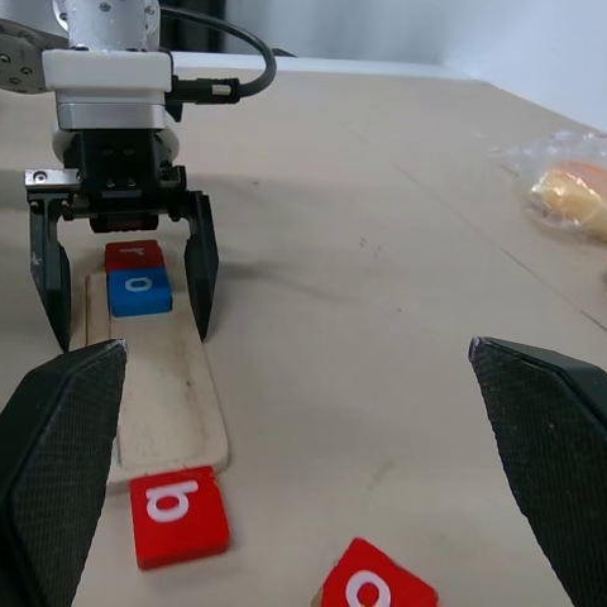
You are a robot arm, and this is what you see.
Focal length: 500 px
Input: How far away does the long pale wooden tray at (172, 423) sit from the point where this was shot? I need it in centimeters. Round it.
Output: around 20cm
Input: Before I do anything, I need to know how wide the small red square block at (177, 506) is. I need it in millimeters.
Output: around 30mm
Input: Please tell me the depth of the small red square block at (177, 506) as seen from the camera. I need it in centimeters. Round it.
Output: around 17cm
